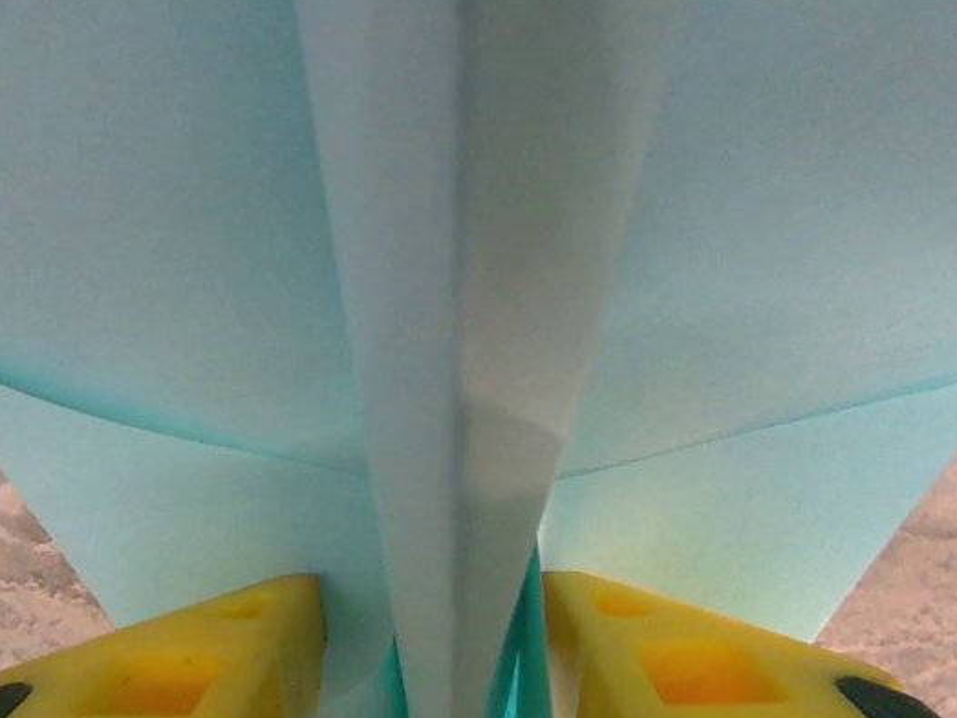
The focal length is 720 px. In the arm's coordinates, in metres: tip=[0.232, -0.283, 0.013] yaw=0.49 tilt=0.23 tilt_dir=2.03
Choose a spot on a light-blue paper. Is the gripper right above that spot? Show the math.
Light-blue paper: at (348, 226)
Going straight down, the gripper lands at: (427, 612)
Gap right in the image ≈ -0.009 m
Gap up in the image ≈ 0.050 m
Image right, in the arm's axes = (cos(yaw), sin(yaw)) = (cos(0.49), sin(0.49)) = (0.882, 0.471)
Image up, in the arm's axes = (-sin(yaw), cos(yaw)) = (-0.471, 0.882)
Move = gap right × image right + gap up × image up = -0.009 × (0.882, 0.471) + 0.050 × (-0.471, 0.882) = (-0.031, 0.040) m
Target = tip + move = (0.232, -0.283) + (-0.031, 0.040) = (0.201, -0.243) m
Length of the move = √((-0.031)² + 0.040²) = 0.051 m
Lined up (within 0.02 m)? 0.051 ≥ 0.02, so no
